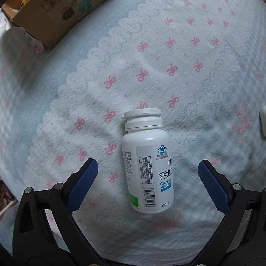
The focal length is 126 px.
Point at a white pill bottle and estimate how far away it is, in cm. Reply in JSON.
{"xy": [147, 161], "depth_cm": 10.4}
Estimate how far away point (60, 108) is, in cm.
13.0
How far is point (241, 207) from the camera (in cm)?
4.4
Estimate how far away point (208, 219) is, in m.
0.157
